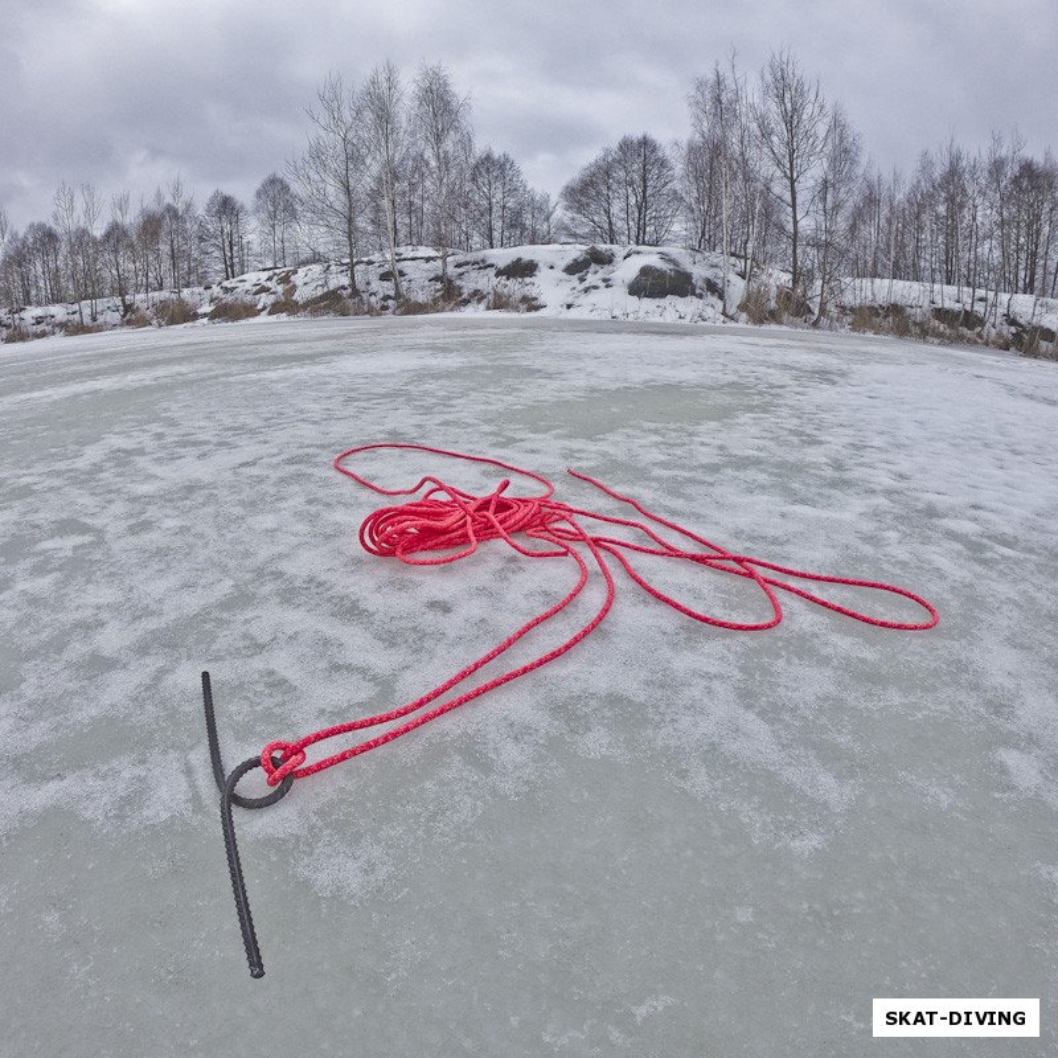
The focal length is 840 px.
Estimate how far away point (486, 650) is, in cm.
79.8
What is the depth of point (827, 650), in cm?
79.9
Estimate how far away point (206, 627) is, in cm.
83.5
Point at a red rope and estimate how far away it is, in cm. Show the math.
Position in the image: (562, 533)
Opposite edges: (261, 755), (927, 602)
Apparent size = √((927 - 261)² + (755 - 602)²) = 683 px
True size ≈ 85.0 cm
Depth = focal length · true size / apparent size = 840 · 85.0 / 683 = 104.5 cm
